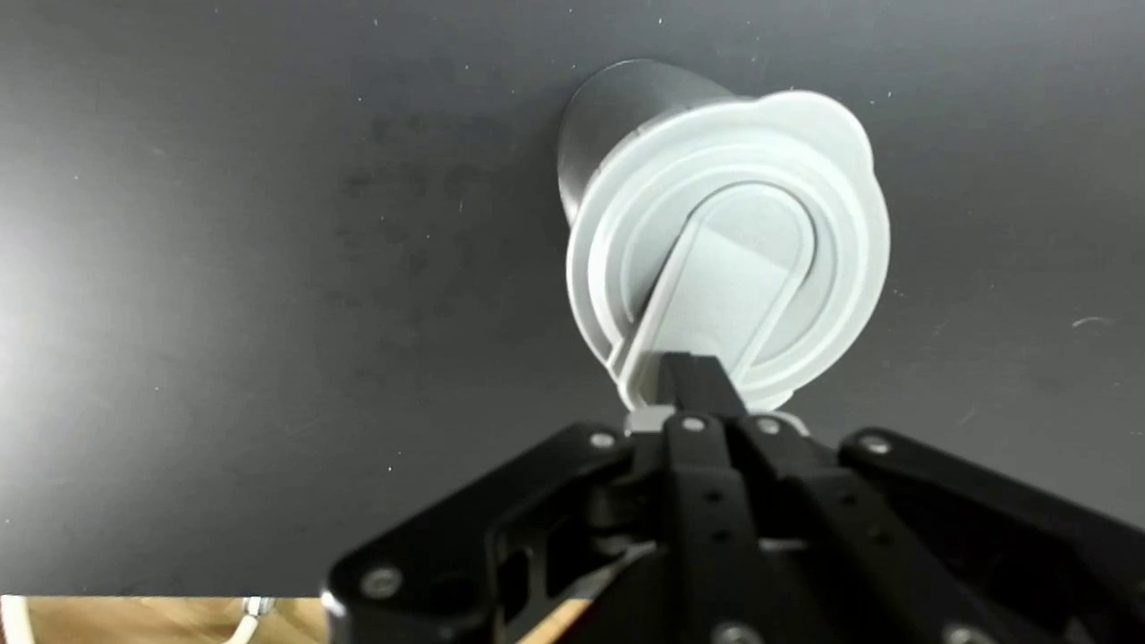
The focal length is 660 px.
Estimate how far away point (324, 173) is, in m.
0.401
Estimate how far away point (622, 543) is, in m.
0.125
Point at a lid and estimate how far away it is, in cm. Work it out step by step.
Position in the image: (729, 242)
Edges: (567, 283), (888, 233)
Apparent span = √((888 − 567)² + (283 − 233)²) = 325 px
True span ≈ 8.6 cm
Distance = focal length × true span ÷ apparent span = 660 × 8.6 ÷ 325 = 17.5 cm
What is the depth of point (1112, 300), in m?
0.448
